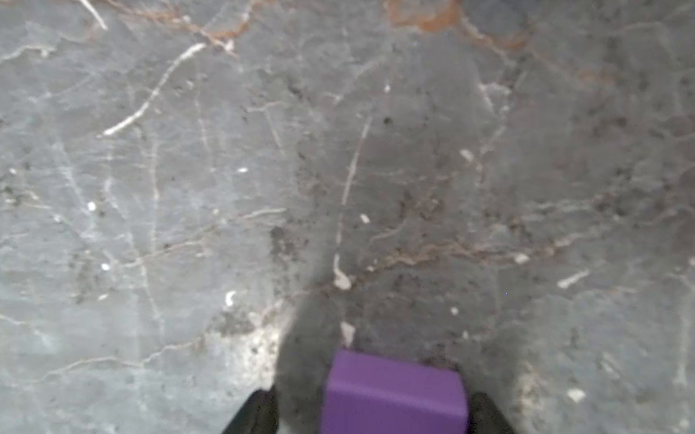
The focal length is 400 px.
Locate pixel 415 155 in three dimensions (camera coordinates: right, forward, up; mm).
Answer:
(16, 90, 13)

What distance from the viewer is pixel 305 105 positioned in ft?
0.302

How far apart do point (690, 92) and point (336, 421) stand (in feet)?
0.325

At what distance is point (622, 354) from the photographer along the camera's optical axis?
3.61 inches

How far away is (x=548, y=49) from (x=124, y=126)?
10.0 centimetres

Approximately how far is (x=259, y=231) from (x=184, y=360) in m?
0.038

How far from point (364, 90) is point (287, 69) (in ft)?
0.061

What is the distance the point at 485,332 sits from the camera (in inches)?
3.76

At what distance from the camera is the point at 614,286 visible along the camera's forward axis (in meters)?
0.089

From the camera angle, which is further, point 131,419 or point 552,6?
point 131,419

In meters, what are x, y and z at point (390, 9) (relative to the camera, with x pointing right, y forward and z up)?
(0.010, 0.085, 0.043)

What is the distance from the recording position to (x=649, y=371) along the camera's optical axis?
9.1cm

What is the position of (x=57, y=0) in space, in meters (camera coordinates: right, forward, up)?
(-0.069, 0.096, 0.049)

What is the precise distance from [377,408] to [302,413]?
0.090 feet

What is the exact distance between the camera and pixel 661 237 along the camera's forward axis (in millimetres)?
86

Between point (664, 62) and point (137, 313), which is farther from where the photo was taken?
point (137, 313)

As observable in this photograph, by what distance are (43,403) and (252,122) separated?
9.2 centimetres

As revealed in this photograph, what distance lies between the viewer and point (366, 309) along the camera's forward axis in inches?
3.89

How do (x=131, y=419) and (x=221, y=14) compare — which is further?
(x=131, y=419)

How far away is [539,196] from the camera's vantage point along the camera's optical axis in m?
0.088

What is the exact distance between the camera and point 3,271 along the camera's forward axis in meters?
0.112
